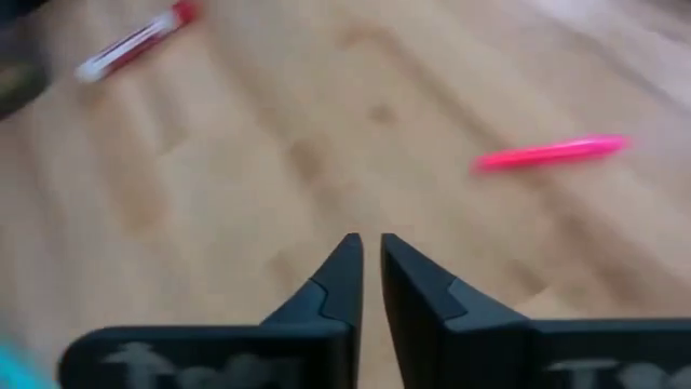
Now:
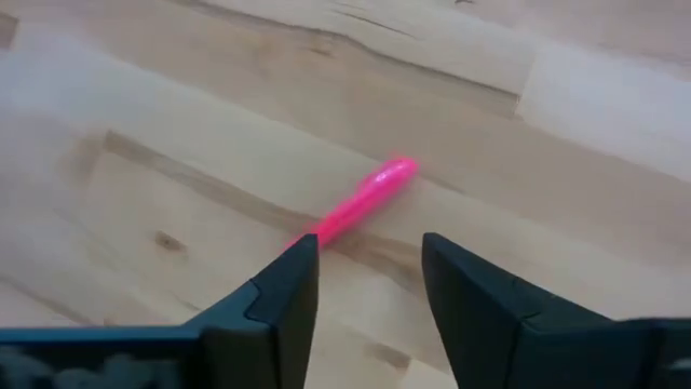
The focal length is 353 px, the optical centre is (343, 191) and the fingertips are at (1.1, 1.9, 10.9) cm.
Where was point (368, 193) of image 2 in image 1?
[568, 147]
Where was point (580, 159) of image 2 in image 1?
out of view
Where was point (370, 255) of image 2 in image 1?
[549, 195]
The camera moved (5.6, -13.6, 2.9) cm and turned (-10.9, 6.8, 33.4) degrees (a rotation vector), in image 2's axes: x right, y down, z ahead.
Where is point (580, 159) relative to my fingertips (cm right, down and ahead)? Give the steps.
In image 1: out of view, so can't triangulate
Depth by eye ≈ 17.3 cm
Right of the camera ≈ 11.8 cm
Down from the camera ≈ -1.6 cm
From the fingertips = (right, down, depth) − fingertips = (11.8, -1.6, 17.3) − (1.1, 1.9, 10.9) = (10.7, -3.5, 6.4) cm
Is that point where the fingertips would close? no
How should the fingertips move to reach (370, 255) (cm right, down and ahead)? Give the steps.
In image 1: (549, 195)
Lens distortion: small
Corrected for the turn = (549, 195) rotated by (10.9, -6.8, -33.4) degrees = (456, 30)
Parallax in y = 30 − 255 = -225 px
Pixels from centre = 30 − 191 = -161 px
Depth = (focal length × move down − pixels from centre × move ahead) ÷ parallax = (353 × (-13.6) − (-161) × 2.9) ÷ (-225) = (-4800.8 − (-466.9)) ÷ (-225) = -4333.9 ÷ (-225) = 19.3 cm
Right of the camera = (x − centre x) × depth ÷ focal length = (370 − 343) × 19.3 ÷ 353 = 1.5 cm
Down from the camera = (y − centre y) × depth ÷ focal length = (255 − 191) × 19.3 ÷ 353 = 3.5 cm
From the fingertips = (right, down, depth) − fingertips = (1.5, 3.5, 19.3) − (1.1, 1.9, 10.9) = (0.4, 1.6, 8.4) cm
Is that point where the fingertips would close? no
